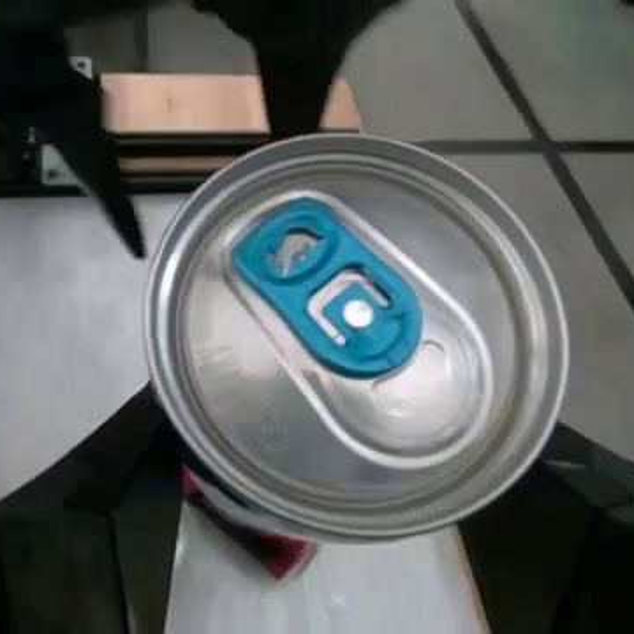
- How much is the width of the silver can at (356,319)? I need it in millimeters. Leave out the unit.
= 51
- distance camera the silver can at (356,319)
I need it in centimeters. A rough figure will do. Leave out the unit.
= 7
